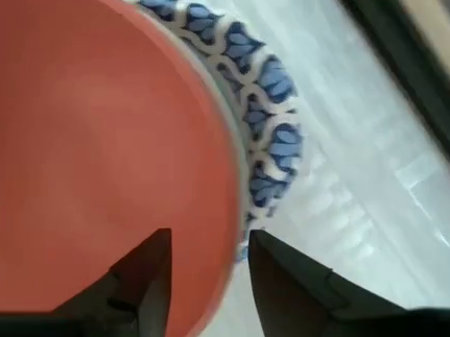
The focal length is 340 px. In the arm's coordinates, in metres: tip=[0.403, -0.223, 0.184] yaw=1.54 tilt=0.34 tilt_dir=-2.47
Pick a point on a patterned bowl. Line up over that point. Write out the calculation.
Patterned bowl: at (246, 68)
Going straight down, the gripper lands at: (234, 192)
Offset right in the image ≈ 0.008 m
Offset up in the image ≈ 0.075 m
Image right, in the arm's axes = (cos(yaw), sin(yaw)) = (cos(1.54), sin(1.54)) = (0.031, 1.000)
Image up, in the arm's axes = (-sin(yaw), cos(yaw)) = (-1.000, 0.031)
Move = offset right · image right + offset up · image up = 0.008 · (0.031, 1.000) + 0.075 · (-1.000, 0.031) = (-0.075, 0.010) m
Target = tip + move = (0.403, -0.223) + (-0.075, 0.010) = (0.328, -0.213) m
Distance to move = √((-0.075)² + 0.010²) = 0.076 m
Lined up before moving (within 0.02 m)? 0.076 ≥ 0.02, so no
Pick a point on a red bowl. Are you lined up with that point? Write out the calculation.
Red bowl: at (65, 153)
Going straight down, the gripper lands at: (234, 192)
Offset right in the image ≈ -0.088 m
Offset up in the image ≈ 0.028 m
Image right, in the arm's axes = (cos(yaw), sin(yaw)) = (cos(1.54), sin(1.54)) = (0.031, 1.000)
Image up, in the arm's axes = (-sin(yaw), cos(yaw)) = (-1.000, 0.031)
Move = offset right · image right + offset up · image up = -0.088 · (0.031, 1.000) + 0.028 · (-1.000, 0.031) = (-0.031, -0.087) m
Target = tip + move = (0.403, -0.223) + (-0.031, -0.087) = (0.372, -0.310) m
Distance to move = √((-0.031)² + (-0.087)²) = 0.092 m
Lined up (within 0.02 m)? 0.092 ≥ 0.02, so no
